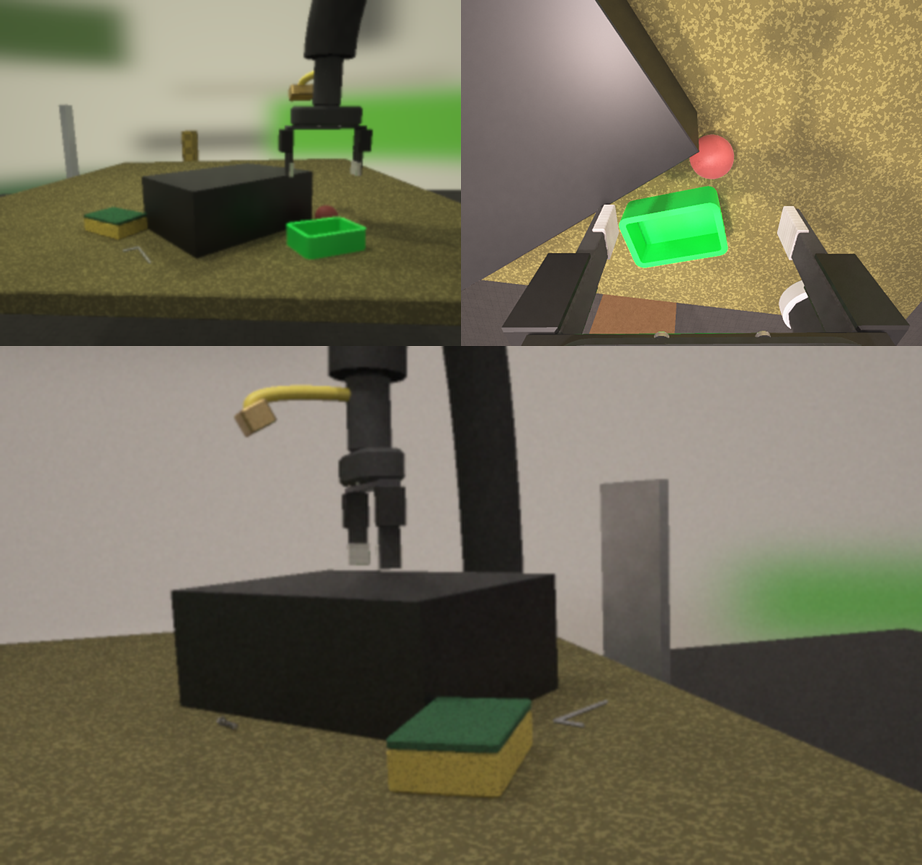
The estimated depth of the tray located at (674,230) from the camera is 29 cm.
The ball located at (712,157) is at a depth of 21 cm.
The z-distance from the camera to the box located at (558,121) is 14 cm.
